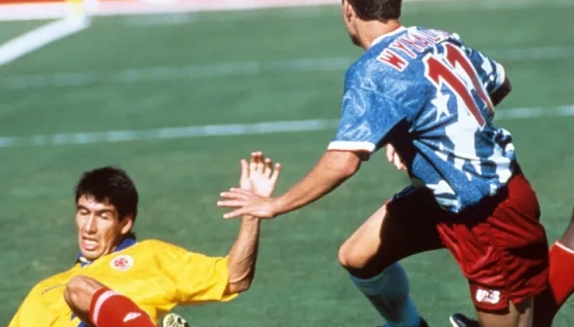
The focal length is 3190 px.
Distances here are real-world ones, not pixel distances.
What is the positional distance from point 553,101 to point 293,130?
2.99m

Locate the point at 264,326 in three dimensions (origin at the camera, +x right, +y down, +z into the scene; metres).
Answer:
(-0.12, 0.85, 16.61)

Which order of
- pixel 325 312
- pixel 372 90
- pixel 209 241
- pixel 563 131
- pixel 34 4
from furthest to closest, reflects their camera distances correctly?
1. pixel 34 4
2. pixel 563 131
3. pixel 209 241
4. pixel 325 312
5. pixel 372 90

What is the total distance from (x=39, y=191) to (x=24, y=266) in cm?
484

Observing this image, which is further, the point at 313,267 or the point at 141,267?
the point at 313,267

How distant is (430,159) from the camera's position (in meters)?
12.5

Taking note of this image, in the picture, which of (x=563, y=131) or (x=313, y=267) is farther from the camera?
(x=563, y=131)

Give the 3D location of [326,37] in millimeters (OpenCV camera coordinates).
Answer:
(526, -1662, 42025)

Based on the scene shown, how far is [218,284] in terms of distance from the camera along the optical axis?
13051mm

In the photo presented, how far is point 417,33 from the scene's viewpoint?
12.7m

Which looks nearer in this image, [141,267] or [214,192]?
[141,267]

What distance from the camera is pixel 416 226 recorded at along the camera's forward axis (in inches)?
535

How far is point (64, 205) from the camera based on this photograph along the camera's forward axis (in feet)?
77.3

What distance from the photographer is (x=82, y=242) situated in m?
13.5

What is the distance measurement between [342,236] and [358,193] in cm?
270

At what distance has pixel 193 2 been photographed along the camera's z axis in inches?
1989

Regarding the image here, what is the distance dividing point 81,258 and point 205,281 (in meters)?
0.79

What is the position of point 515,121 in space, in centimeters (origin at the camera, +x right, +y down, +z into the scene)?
(205, -38, 2861)

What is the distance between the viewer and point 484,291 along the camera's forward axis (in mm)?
12565

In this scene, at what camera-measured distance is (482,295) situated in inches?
494

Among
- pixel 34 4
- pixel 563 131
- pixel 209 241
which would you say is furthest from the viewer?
pixel 34 4

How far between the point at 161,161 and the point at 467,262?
46.6 ft

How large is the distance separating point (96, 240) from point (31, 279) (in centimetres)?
573
